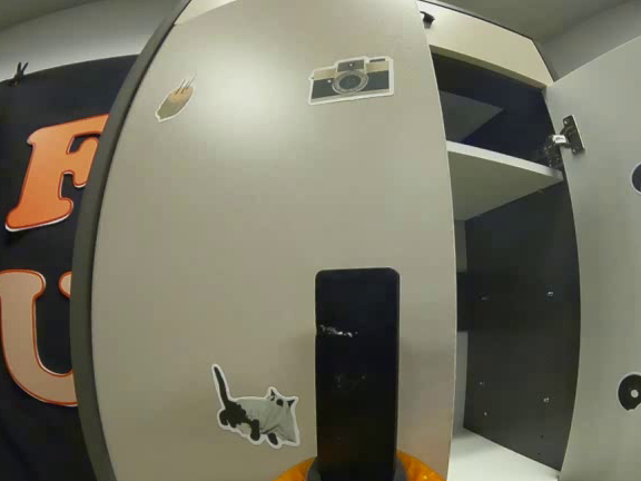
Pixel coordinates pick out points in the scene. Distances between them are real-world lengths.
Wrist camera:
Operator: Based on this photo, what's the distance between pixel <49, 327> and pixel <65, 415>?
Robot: Close to 8.1 inches.
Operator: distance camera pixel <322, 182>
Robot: Approximately 7.1 inches.
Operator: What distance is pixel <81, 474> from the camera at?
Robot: The camera is 18.8 inches from pixel <81, 474>.
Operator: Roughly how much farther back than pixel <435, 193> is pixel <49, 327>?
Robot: Roughly 15.1 inches.
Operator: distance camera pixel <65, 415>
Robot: Around 19.7 inches.
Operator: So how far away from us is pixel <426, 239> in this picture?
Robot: 6.5 inches.
